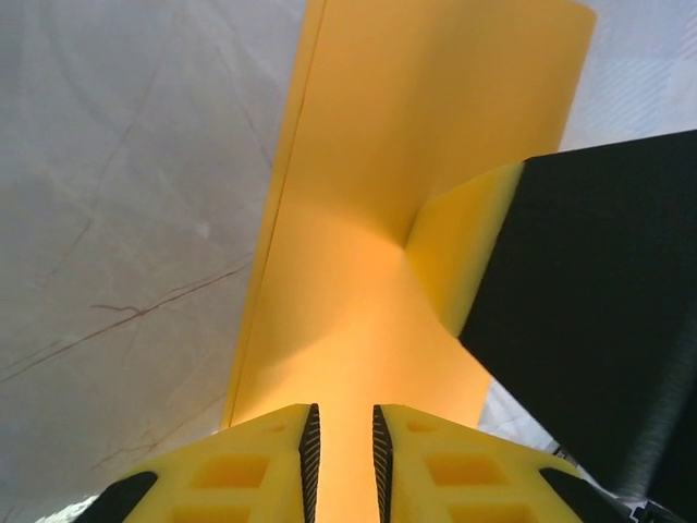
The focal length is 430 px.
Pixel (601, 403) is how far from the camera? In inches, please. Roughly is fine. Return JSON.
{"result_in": 2}

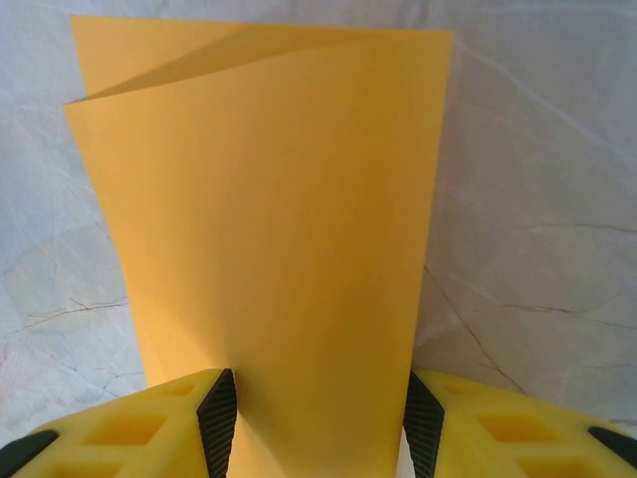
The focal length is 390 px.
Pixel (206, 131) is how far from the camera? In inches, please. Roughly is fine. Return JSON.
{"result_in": 3}

